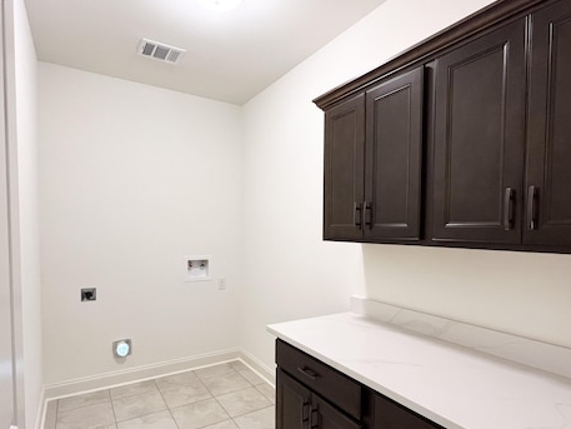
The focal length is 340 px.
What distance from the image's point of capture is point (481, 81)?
4.37 ft

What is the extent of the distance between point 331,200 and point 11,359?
1.63 meters

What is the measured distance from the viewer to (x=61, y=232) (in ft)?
9.35

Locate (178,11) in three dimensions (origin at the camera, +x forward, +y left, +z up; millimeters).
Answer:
(2198, 664, 1232)

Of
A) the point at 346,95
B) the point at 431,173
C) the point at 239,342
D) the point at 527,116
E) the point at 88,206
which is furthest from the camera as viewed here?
the point at 239,342

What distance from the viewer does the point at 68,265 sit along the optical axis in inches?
112

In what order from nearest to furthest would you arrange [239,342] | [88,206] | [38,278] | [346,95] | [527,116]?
[527,116] < [346,95] < [38,278] < [88,206] < [239,342]

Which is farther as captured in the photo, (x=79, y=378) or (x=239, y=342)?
(x=239, y=342)

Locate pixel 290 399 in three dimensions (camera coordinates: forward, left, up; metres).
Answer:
(1.67, -0.03, -0.97)

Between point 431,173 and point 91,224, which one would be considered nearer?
point 431,173

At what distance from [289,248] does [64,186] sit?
1.98m

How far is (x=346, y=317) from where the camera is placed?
2.06 metres

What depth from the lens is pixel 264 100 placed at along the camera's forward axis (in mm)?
3379

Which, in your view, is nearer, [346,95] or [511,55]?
[511,55]

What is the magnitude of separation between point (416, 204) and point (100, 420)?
8.93 feet

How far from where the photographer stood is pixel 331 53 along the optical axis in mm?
2545

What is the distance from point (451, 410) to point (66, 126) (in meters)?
3.32

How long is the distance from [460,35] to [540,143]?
559 millimetres

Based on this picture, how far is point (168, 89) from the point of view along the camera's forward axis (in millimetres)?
3369

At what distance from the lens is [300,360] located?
5.26ft

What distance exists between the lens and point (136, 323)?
312 centimetres

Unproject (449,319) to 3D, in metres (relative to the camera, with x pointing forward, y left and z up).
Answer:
(1.64, -0.82, -0.53)

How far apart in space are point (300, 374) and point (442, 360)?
2.14ft
